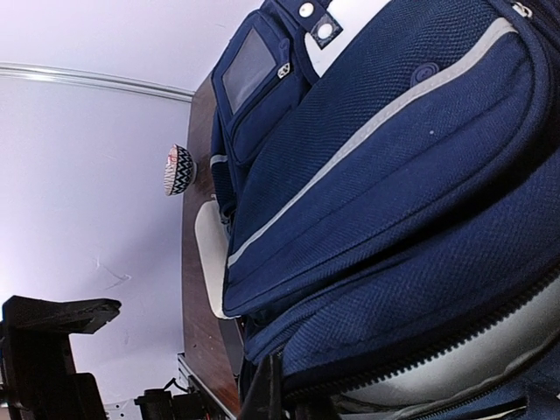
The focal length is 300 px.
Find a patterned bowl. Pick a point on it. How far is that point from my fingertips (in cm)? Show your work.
Where the fingertips would meet: at (289, 367), depth ~ 9.2 cm
Patterned bowl: at (178, 169), depth ~ 57.8 cm
Forward = object depth - fingertip depth = 57.8 - 9.2 = 48.6 cm
Right of the fingertips ~ -21.7 cm
Down from the fingertips ~ -13.4 cm
Total distance = sqrt(forward**2 + right**2 + down**2) = sqrt(48.6**2 + (-21.7)**2 + (-13.4)**2) = 54.9 cm
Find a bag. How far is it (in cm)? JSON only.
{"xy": [393, 202], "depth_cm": 9.3}
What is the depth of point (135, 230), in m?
0.679
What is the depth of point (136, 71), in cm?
65.5
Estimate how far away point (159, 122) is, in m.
0.754
